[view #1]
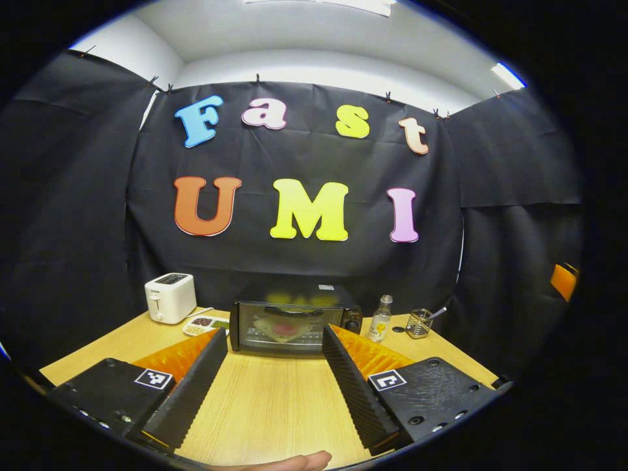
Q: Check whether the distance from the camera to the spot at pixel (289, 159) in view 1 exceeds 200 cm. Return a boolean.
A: False
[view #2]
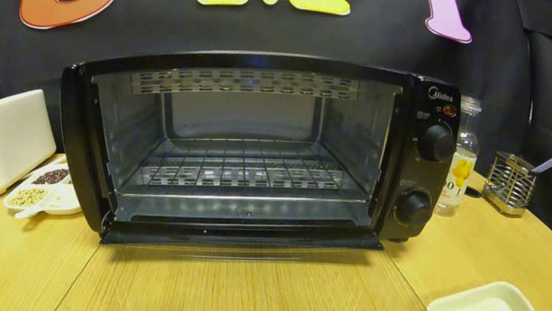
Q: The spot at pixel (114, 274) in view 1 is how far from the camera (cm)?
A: That's 56 cm.
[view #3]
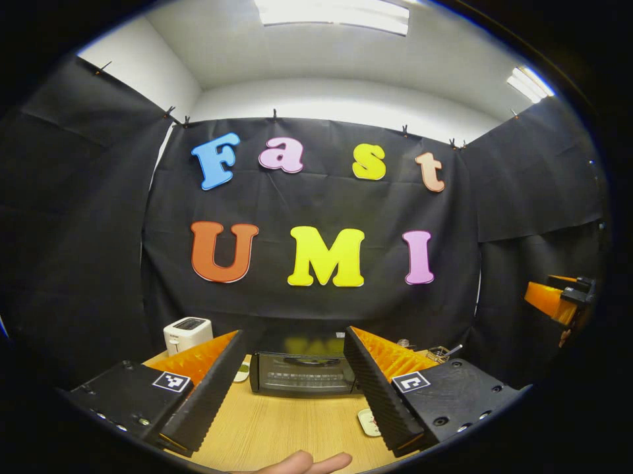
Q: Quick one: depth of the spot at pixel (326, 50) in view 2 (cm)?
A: About 58 cm.
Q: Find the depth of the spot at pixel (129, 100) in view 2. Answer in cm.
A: The depth is 26 cm.
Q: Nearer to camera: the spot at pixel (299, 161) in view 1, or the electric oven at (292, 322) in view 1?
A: The electric oven at (292, 322) in view 1 is nearer the lens.
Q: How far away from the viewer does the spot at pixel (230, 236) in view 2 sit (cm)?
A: It's about 24 cm away.
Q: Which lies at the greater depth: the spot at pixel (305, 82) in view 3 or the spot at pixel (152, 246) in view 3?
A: The spot at pixel (305, 82) in view 3 is the more distant one.
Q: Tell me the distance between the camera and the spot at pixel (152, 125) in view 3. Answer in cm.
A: About 69 cm.
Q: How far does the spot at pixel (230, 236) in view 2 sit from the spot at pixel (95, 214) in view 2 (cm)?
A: It's about 13 cm.
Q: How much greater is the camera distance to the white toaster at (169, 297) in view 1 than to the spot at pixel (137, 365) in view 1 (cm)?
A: Approximately 45 cm.
